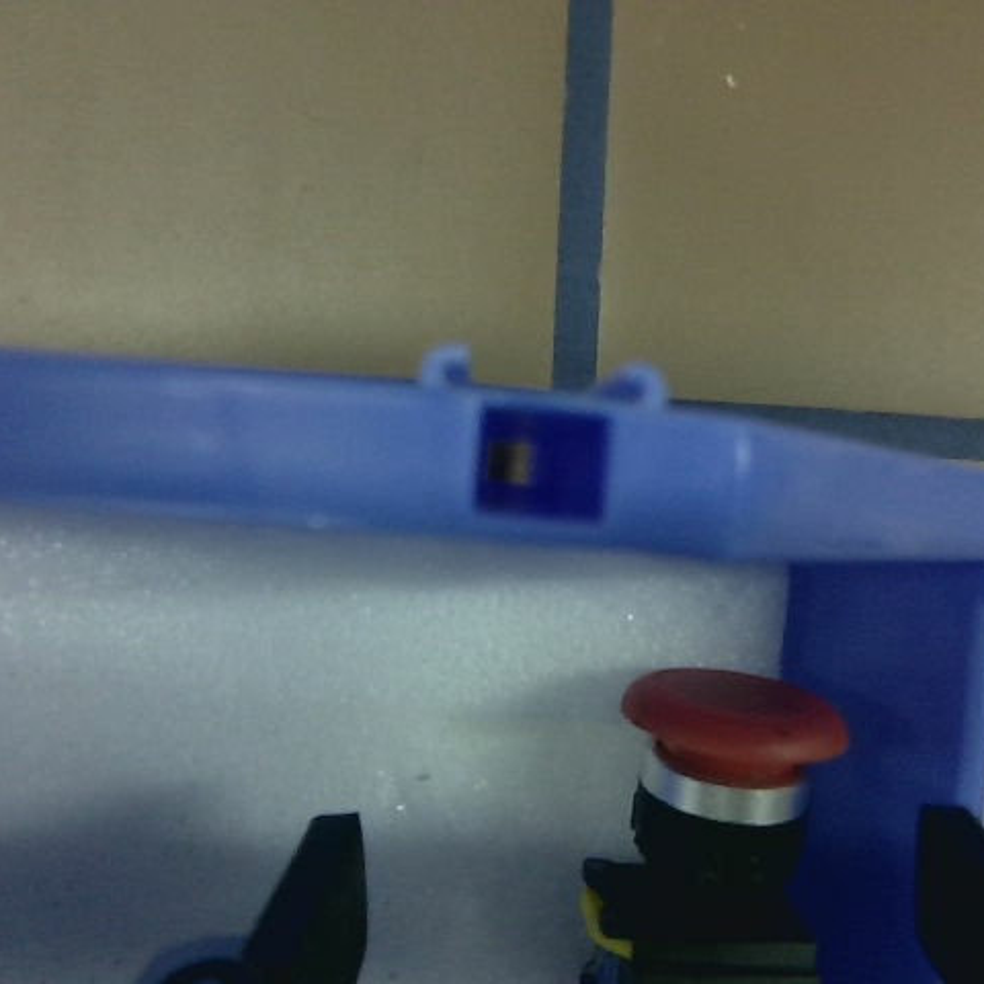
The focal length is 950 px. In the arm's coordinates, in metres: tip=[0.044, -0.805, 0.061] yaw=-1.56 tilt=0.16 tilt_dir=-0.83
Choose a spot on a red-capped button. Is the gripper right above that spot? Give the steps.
Red-capped button: pixel (734, 769)
Going straight down, the gripper lands at: (620, 813)
Offset right in the image ≈ 0.016 m
Offset up in the image ≈ 0.012 m
Image right, in the arm's axes = (cos(yaw), sin(yaw)) = (cos(-1.56), sin(-1.56)) = (0.011, -1.000)
Image up, in the arm's axes = (-sin(yaw), cos(yaw)) = (1.000, 0.011)
Move = offset right · image right + offset up · image up = 0.016 · (0.011, -1.000) + 0.012 · (1.000, 0.011) = (0.012, -0.016) m
Goal = tip + move = (0.044, -0.805) + (0.012, -0.016) = (0.056, -0.821) m
Distance to move = √(0.012² + (-0.016)²) = 0.02000 m
Lined up (within 0.02 m)? 0.02000 ≥ 0.02, so no
